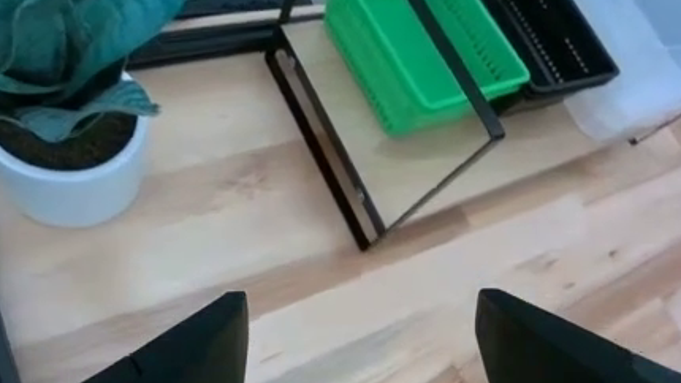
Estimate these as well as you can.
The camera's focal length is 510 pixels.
Euclidean distance point (314, 160) to point (665, 171) (m) ... 0.455
closest to lens, point (16, 170) or point (5, 103) ... point (5, 103)
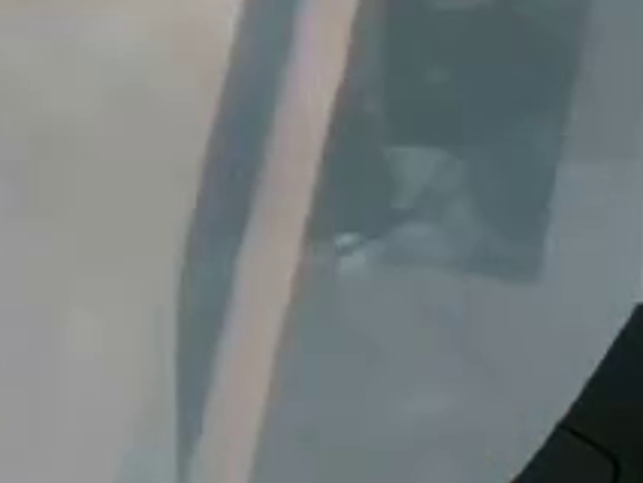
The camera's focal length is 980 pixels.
Euclidean distance point (215, 258) to point (170, 37) (m) ... 0.063
